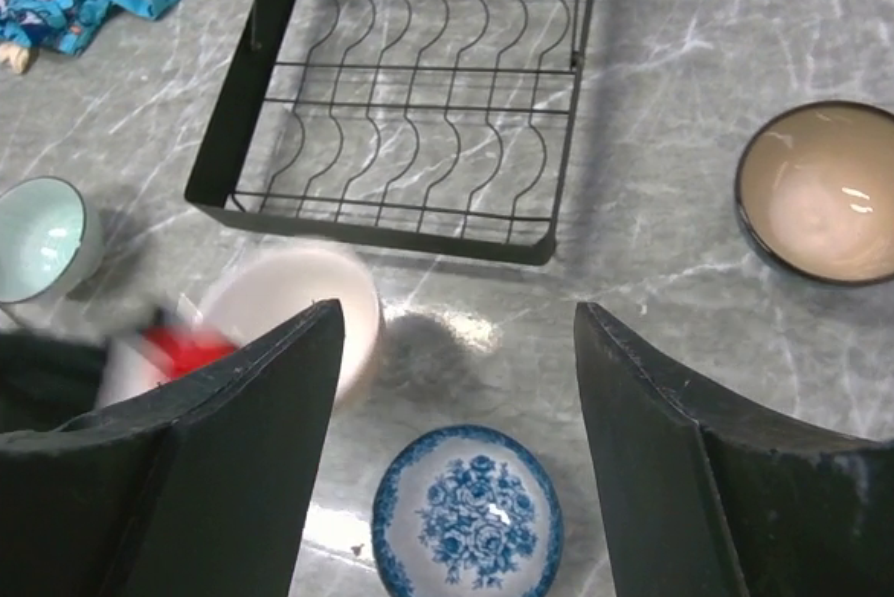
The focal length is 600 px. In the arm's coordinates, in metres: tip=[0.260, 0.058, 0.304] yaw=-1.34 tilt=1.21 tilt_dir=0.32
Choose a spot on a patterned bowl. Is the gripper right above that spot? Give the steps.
Patterned bowl: pixel (467, 532)
Going straight down, the gripper lands at: (567, 396)
Offset right in the image ≈ -0.069 m
Offset up in the image ≈ -0.090 m
Image right, in the arm's axes = (cos(yaw), sin(yaw)) = (cos(-1.34), sin(-1.34)) = (0.229, -0.973)
Image up, in the arm's axes = (-sin(yaw), cos(yaw)) = (0.973, 0.229)
Move = offset right × image right + offset up × image up = -0.069 × (0.229, -0.973) + (-0.090) × (0.973, 0.229) = (-0.103, 0.047) m
Goal = tip + move = (0.260, 0.058) + (-0.103, 0.047) = (0.157, 0.105) m
Distance to move = √((-0.103)² + 0.047²) = 0.113 m
Lined up (within 0.02 m)? 0.113 ≥ 0.02, so no
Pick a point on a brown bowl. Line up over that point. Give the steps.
Brown bowl: pixel (842, 188)
Going straight down, the gripper lands at: (567, 396)
Offset right in the image ≈ 0.198 m
Offset up in the image ≈ 0.134 m
Image right, in the arm's axes = (cos(yaw), sin(yaw)) = (cos(-1.34), sin(-1.34)) = (0.229, -0.973)
Image up, in the arm's axes = (-sin(yaw), cos(yaw)) = (0.973, 0.229)
Move = offset right × image right + offset up × image up = 0.198 × (0.229, -0.973) + 0.134 × (0.973, 0.229) = (0.176, -0.162) m
Goal = tip + move = (0.260, 0.058) + (0.176, -0.162) = (0.436, -0.104) m
Distance to move = √(0.176² + (-0.162)²) = 0.239 m
Lined up before moving (within 0.02 m)? 0.239 ≥ 0.02, so no
